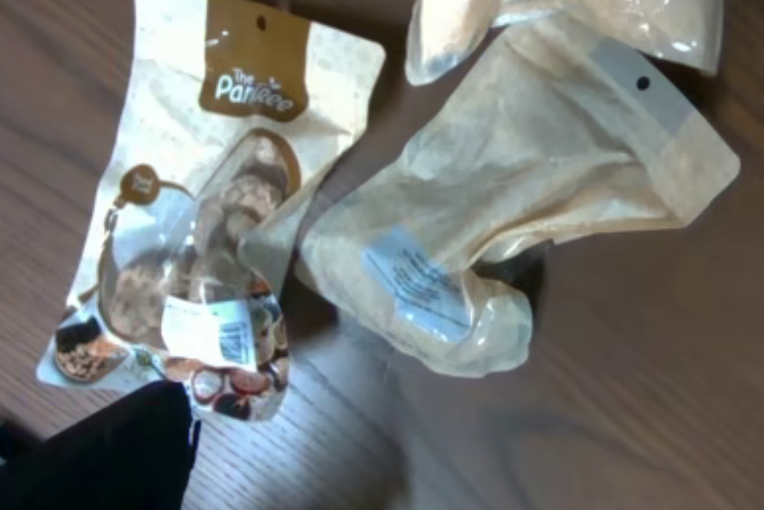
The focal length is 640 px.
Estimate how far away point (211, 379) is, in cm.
33.2
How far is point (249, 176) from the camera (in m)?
0.337
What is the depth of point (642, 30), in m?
0.334
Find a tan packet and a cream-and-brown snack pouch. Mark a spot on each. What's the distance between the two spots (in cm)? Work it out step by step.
Tan packet: pixel (566, 152), depth: about 33.4 cm
Cream-and-brown snack pouch: pixel (251, 77), depth: about 36.0 cm
Offset in the image plane: about 17.8 cm
Depth offset = 36.0 - 33.4 = 2.6 cm
Distance = sqrt(offset in the image plane^2 + depth offset^2) = sqrt(17.8^2 + 2.6^2) = 18.0 cm
